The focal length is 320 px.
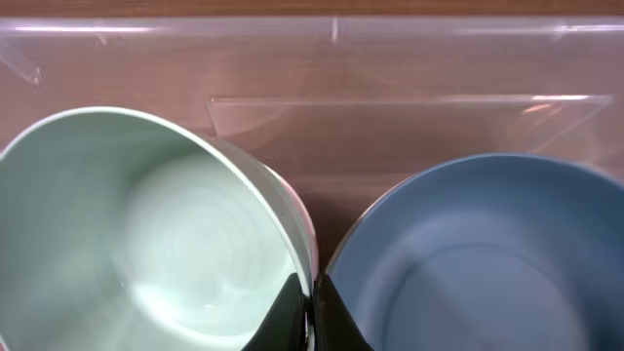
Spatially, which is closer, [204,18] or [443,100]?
[443,100]

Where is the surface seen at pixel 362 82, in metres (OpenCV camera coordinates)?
(0.040, -0.078, 0.262)

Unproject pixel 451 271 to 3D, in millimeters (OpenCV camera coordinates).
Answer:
(87, 60, 198)

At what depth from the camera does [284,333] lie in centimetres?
6.0

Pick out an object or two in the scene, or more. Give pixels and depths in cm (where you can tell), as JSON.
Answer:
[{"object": "mint bowl", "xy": [147, 245]}, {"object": "blue bowl", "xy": [487, 263], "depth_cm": 19.8}, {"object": "container wall", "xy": [390, 68], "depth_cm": 26.5}]

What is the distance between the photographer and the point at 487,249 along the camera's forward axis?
0.199 meters

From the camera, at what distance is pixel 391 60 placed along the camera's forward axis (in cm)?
26.8

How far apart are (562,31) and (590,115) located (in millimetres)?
84

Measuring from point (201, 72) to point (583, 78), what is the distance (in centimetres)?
32.1

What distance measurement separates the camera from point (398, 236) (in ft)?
0.648

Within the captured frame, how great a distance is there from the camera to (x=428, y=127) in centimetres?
24.9

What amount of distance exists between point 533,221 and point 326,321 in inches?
7.00

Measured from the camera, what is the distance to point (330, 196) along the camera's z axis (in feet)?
0.764

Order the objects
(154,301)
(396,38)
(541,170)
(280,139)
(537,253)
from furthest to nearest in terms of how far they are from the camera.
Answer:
(396,38)
(280,139)
(537,253)
(541,170)
(154,301)

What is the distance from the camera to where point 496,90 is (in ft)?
0.852

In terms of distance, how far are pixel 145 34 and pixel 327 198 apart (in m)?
0.212

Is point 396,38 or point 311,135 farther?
point 396,38

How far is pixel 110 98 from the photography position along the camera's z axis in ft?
0.837
